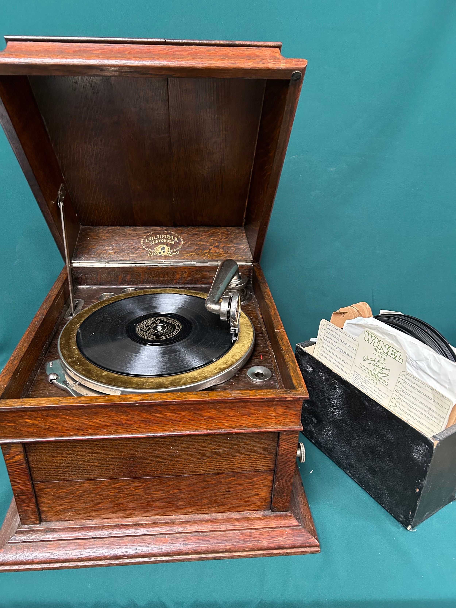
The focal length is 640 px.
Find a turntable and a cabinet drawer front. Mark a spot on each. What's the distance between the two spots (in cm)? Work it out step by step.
Turntable: at (157, 340), depth: about 103.6 cm
Cabinet drawer front: at (152, 456), depth: about 90.0 cm
Difference in the image plane: about 15.6 cm
Depth difference = 103.6 - 90.0 = 13.6 cm
Distance = sqrt(difference in the image plane^2 + depth difference^2) = sqrt(15.6^2 + 13.6^2) = 20.7 cm
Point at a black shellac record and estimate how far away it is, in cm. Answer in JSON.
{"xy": [154, 335], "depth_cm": 104.8}
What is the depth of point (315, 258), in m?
1.40
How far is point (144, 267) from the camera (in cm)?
122.2
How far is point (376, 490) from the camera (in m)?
1.06
